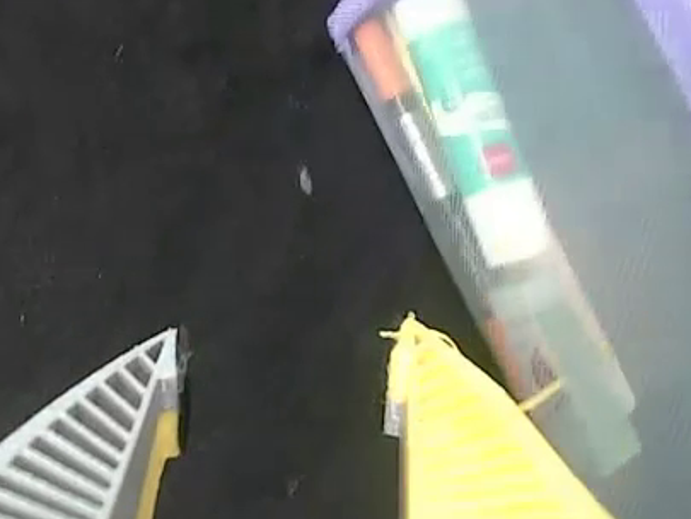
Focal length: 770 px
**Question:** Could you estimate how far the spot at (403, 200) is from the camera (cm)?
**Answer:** Maybe 26.5 centimetres.

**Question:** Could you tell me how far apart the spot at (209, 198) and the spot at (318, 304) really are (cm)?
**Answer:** approx 5.1 centimetres

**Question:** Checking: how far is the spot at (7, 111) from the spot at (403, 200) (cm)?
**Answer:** Approximately 13.7 centimetres.

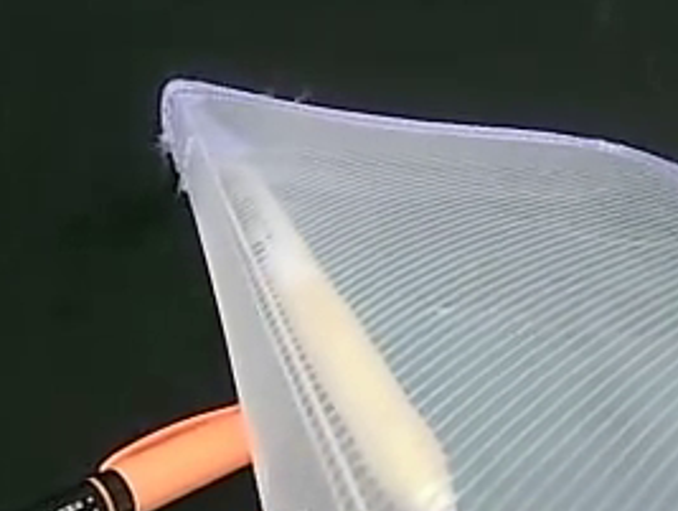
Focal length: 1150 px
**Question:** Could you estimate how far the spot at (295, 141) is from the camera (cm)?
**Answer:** Maybe 28.0 centimetres.

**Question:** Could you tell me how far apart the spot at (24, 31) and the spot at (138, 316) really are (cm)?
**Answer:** approx 7.6 centimetres

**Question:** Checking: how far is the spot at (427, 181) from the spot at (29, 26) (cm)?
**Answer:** Approximately 10.4 centimetres.

